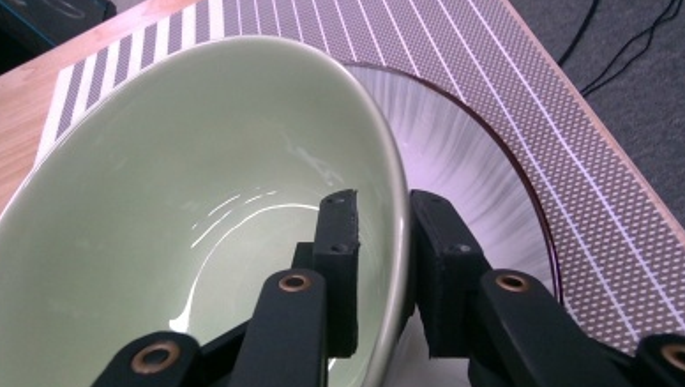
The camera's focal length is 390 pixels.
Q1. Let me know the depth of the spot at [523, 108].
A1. Approx. 15.6 centimeters.

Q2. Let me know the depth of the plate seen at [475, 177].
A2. Approx. 12.6 centimeters.

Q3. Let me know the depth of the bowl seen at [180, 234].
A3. Approx. 17.0 centimeters.

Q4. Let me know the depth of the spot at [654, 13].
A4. Approx. 89.9 centimeters.

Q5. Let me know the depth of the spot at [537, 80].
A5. Approx. 15.9 centimeters.

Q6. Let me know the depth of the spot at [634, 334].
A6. Approx. 10.9 centimeters.

